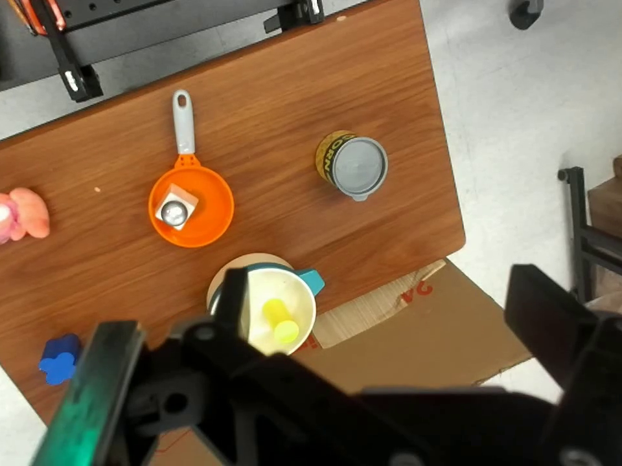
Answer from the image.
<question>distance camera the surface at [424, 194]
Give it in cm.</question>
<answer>~60.6 cm</answer>
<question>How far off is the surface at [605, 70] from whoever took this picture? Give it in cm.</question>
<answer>~146.2 cm</answer>
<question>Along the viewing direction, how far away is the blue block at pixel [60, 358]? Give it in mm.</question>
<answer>~501 mm</answer>
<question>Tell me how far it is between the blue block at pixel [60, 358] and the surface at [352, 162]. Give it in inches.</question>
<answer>~14.8 in</answer>
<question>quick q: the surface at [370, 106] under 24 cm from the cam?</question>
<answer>no</answer>
